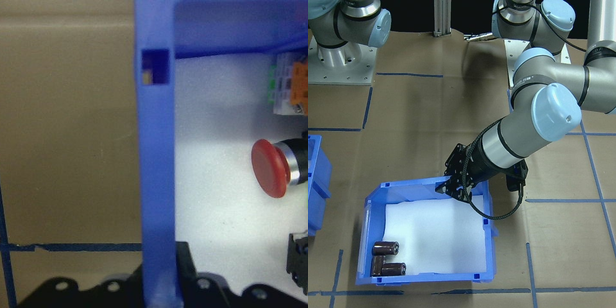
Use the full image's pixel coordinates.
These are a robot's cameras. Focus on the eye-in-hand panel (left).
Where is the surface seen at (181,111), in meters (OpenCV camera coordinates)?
(0.020, -0.030, 0.209)

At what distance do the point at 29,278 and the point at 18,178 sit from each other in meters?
0.123

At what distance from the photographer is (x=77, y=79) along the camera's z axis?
0.957 feet

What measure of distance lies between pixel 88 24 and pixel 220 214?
0.210 metres

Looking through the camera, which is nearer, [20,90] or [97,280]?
[20,90]

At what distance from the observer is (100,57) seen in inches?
11.32

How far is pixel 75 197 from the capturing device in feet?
1.049

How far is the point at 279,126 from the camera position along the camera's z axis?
212mm

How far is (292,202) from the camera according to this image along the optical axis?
0.224 m

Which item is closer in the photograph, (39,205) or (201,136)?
(201,136)

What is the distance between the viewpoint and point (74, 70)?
0.950ft

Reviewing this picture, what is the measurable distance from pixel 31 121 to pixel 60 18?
0.105 m

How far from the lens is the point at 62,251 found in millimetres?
335

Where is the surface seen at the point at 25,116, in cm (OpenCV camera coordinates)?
(-13.0, -3.8, 29.9)

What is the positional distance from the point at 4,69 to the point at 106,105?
0.105 m

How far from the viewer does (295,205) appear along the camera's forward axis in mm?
224

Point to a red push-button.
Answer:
(272, 167)

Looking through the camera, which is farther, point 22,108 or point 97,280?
point 97,280
